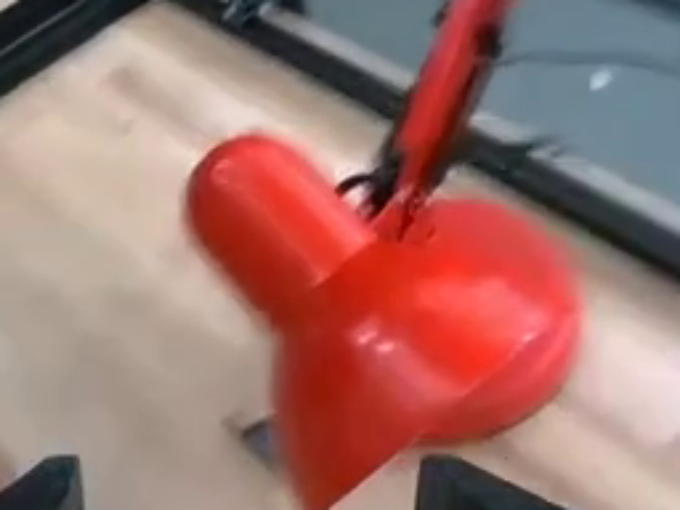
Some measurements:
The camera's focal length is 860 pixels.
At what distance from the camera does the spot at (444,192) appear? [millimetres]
It's 548 mm away.
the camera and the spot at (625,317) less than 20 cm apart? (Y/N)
N
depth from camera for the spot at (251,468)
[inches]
Estimated at 17.0 in.
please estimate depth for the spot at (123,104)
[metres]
About 0.637 m.
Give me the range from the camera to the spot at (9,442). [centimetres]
Its depth is about 45.1 cm.
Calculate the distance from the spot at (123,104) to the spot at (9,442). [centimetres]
About 28.5 cm, straight-line.
